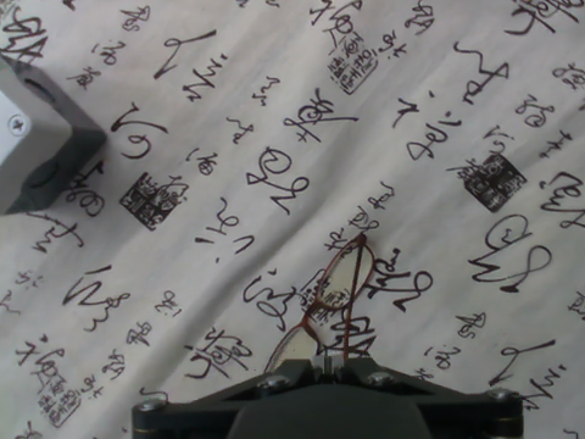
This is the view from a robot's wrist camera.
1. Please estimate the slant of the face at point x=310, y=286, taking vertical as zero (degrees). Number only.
90
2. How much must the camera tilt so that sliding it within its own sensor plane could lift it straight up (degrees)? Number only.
80
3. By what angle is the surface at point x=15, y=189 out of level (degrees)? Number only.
89
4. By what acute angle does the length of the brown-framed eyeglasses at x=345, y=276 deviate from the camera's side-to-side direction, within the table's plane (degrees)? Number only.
58
